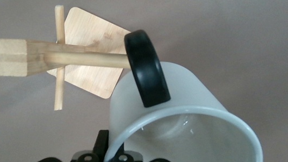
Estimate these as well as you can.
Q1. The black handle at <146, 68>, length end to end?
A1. 1.8 in.

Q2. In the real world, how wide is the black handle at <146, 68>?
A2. 0.6 in.

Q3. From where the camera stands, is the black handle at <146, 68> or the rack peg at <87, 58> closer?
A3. The black handle.

